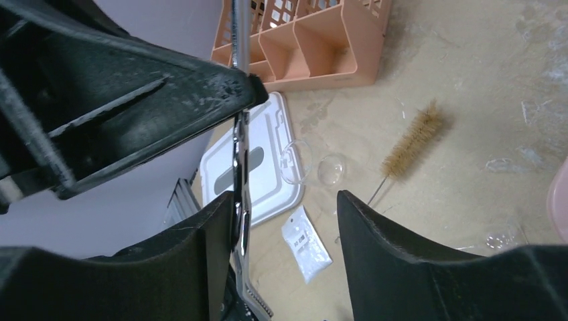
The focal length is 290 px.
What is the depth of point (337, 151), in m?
0.405
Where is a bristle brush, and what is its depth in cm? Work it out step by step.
Pixel: (427, 122)
Endpoints: (394, 146), (413, 161)
Size in the image = sqrt((413 - 394)^2 + (161 - 146)^2) = 24 px
Physical size ≈ 2.5 cm
Distance from the camera = focal length * physical size / size in the image = 290 * 2.5 / 24 = 30.2 cm
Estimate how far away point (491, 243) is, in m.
0.257
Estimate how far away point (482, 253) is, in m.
0.261
